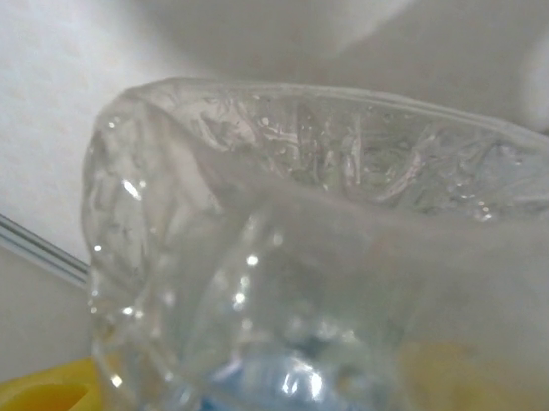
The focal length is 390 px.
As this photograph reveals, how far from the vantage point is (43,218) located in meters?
0.79

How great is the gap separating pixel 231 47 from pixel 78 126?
281 millimetres

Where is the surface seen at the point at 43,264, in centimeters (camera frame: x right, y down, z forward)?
(-50.6, 12.9, 84.9)

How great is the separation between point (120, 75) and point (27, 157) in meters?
0.26

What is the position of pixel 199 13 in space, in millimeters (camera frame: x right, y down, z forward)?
(-92, -235, 481)

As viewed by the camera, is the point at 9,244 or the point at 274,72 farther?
the point at 9,244

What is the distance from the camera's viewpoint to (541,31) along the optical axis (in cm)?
50.3

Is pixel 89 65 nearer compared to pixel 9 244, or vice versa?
pixel 89 65

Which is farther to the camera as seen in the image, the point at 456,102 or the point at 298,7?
the point at 456,102

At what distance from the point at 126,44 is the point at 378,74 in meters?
0.34

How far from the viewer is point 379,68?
54.0 cm

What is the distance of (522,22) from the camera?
494 millimetres

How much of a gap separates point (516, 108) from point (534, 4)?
0.511ft

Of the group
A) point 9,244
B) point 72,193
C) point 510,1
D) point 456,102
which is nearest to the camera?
point 510,1

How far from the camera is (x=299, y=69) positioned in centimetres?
54.0

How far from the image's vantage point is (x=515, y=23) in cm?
49.5

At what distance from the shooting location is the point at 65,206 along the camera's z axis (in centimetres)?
75.8

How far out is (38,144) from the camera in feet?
2.10

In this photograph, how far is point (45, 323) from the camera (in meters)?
0.81

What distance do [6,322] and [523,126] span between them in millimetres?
985

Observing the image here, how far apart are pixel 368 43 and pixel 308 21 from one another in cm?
8.5

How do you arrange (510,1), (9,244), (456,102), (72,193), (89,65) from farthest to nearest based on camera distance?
(9,244), (72,193), (456,102), (89,65), (510,1)

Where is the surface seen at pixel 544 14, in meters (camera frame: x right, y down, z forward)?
(0.337, -0.239, 0.488)
